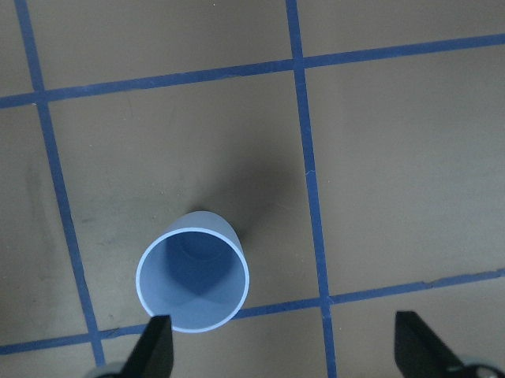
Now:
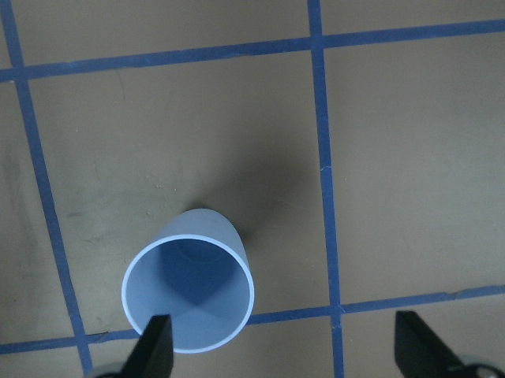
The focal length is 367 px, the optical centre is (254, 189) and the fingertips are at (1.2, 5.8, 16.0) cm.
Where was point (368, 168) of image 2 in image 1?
[348, 171]
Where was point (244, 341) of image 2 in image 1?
[242, 331]
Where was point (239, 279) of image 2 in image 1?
[236, 272]
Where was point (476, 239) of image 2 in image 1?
[448, 233]
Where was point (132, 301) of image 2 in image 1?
[145, 289]
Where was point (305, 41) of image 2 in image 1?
[288, 62]
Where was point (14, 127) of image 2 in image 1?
[35, 144]
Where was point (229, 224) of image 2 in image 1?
[226, 223]
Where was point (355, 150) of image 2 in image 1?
[335, 155]
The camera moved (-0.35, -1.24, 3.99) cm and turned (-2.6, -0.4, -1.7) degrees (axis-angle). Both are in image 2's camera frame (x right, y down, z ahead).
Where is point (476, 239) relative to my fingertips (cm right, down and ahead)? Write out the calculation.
In image 1: (448, 233)
Lens distortion: small
Without the rotation = (448, 233) rotated by (2.6, 0.4, 1.7) degrees = (449, 222)
Parallax in x = 449 - 476 = -27 px
Pixels from centre = 449 - 254 = 195 px
Depth = (focal length × move right - pixels from centre × move ahead) / parallax = (367 × (-0.35) - 195 × 3.99) / (-27) = (-128.45 - 778.05) / (-27) = -906.5 / (-27) = 33.6 cm
Right of the camera ≈ 20.5 cm
Down from the camera ≈ 4.7 cm
From the fingertips = (right, down, depth) - fingertips = (20.5, 4.7, 33.6) - (1.2, 5.8, 16.0) = (19.3, -1.1, 17.6) cm
Between the fingers? no
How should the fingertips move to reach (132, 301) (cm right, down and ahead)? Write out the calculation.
In image 1: (145, 289)
Lens distortion: small
Without the rotation = (145, 289) rotated by (2.6, 0.4, 1.7) degrees = (146, 268)
Parallax in y = 268 - 301 = -33 px
Pixels from centre = 268 - 189 = 79 px
Depth = (focal length × move down - pixels from centre × move ahead) / parallax = (367 × (-1.24) - 79 × 3.99) / (-33) = (-455.08 - 315.21) / (-33) = -770.29 / (-33) = 23.3 cm
Right of the camera = (x - centre x) × depth / focal length = (132 - 254) × 23.3 / 367 = -7.7 cm
Down from the camera = (y - centre y) × depth / focal length = (301 - 189) × 23.3 / 367 = 7.1 cm
From the fingertips = (right, down, depth) - fingertips = (-7.7, 7.1, 23.3) - (1.2, 5.8, 16.0) = (-8.9, 1.3, 7.3) cm
Between the fingers? no
